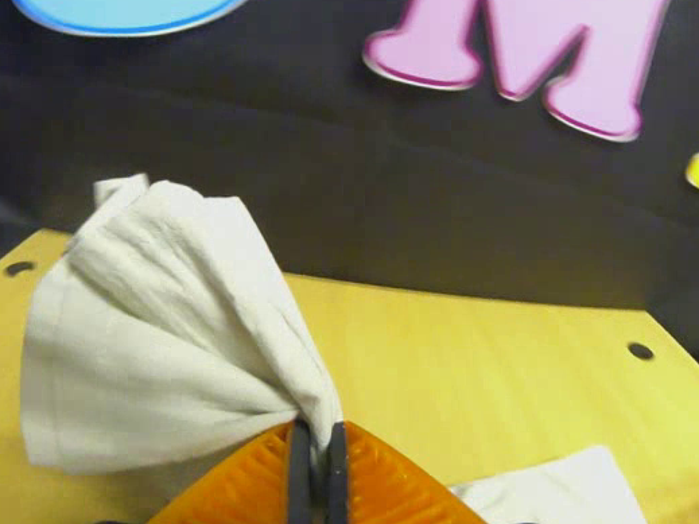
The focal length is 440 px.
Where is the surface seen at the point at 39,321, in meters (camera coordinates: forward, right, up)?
(0.125, -0.110, -0.026)

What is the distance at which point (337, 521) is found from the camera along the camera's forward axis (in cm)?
8.2

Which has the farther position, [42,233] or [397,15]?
[42,233]

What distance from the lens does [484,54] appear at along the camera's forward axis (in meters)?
0.360

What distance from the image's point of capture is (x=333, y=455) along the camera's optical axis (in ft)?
0.379

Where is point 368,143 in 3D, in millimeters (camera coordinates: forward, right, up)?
(436, 21, 141)

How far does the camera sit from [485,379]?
1.523ft

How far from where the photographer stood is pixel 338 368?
0.430 meters

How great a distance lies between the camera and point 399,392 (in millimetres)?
420

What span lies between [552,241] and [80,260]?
0.540 meters

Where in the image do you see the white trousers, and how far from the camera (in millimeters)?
(160, 336), 132 millimeters

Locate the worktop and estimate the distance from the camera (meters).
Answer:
[511, 376], 0.477 meters

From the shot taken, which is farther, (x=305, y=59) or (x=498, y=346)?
(x=498, y=346)

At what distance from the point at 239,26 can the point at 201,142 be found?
0.147m

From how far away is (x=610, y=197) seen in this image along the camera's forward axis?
1.557ft

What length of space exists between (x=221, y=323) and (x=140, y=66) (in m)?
0.367

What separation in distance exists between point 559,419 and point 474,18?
0.483 metres

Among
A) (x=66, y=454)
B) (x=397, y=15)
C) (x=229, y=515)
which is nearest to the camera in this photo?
(x=229, y=515)

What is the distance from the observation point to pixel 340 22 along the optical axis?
34.2cm
